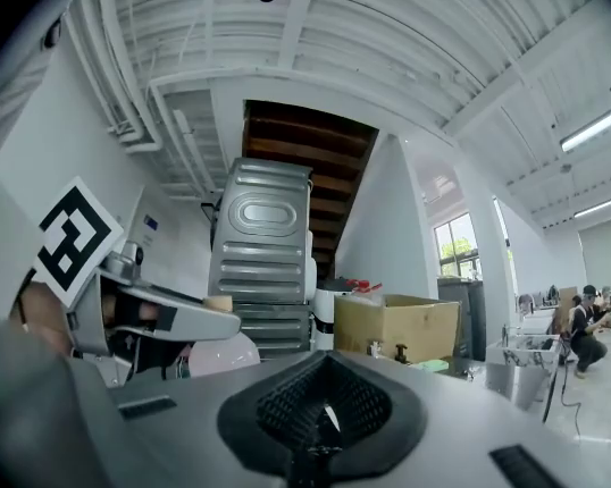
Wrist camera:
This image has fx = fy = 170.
Is the gap between the camera and the point at (331, 163) smaller than 100 cm? (Y/N)
Answer:
N.
Pick the farther one: the point at (484, 263) or the point at (312, 201).
Answer:
The point at (312, 201).
Please estimate how far the point at (393, 264) lies from the point at (312, 201).
Answer:
114 cm.
Camera distance of the point at (429, 287)?
Answer:
93 cm.
I'm trying to tell which is farther from the camera, the point at (332, 228) or the point at (356, 148).
Answer:
The point at (332, 228).
Report the depth value at the point at (393, 264).
Answer:
130 cm.
Determine the distance from the point at (429, 287) to the point at (484, 263).
Answer:
88 cm.
